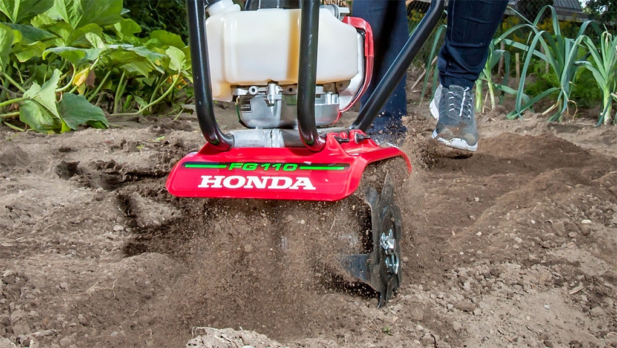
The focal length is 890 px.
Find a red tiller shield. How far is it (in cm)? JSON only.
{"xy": [277, 171], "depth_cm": 110.8}
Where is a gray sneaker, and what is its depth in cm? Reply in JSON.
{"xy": [456, 118], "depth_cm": 155.9}
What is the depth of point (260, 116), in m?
1.192
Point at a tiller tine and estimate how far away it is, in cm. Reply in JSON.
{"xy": [381, 246], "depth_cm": 114.8}
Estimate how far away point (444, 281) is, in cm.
125.1
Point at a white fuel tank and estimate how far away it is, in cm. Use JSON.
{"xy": [274, 49], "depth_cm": 111.3}
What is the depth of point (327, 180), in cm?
108.8
